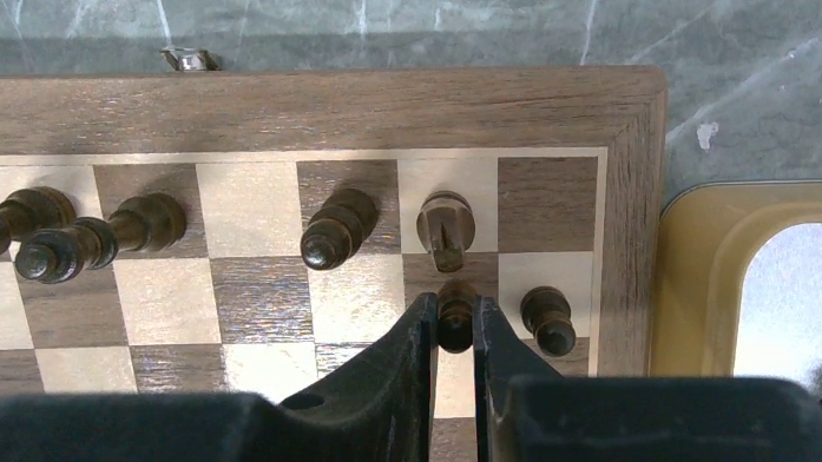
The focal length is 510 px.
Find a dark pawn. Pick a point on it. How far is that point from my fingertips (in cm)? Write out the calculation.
Where the fingertips would meet: at (458, 309), depth ≈ 14.9 cm
Dark pawn: at (144, 226), depth ≈ 14.2 cm
Ahead = object depth - fingertip depth = 14.2 - 14.9 = -0.7 cm
Right of the fingertips ≈ -8.8 cm
Down from the fingertips ≈ -2.4 cm
Total distance = √(ahead² + right² + down²) = √((-0.7)² + (-8.8)² + (-2.4)²) = 9.1 cm
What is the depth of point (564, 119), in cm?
15.5
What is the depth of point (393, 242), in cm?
16.2
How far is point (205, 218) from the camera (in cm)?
15.8
